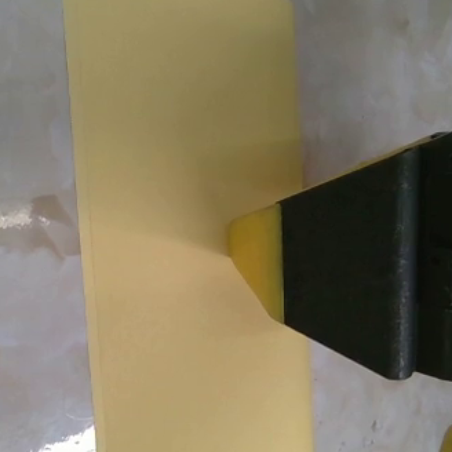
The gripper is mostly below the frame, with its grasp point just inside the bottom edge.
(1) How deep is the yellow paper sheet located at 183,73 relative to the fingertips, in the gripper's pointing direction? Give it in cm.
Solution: 13.3
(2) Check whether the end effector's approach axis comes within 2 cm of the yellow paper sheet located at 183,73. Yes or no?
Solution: No
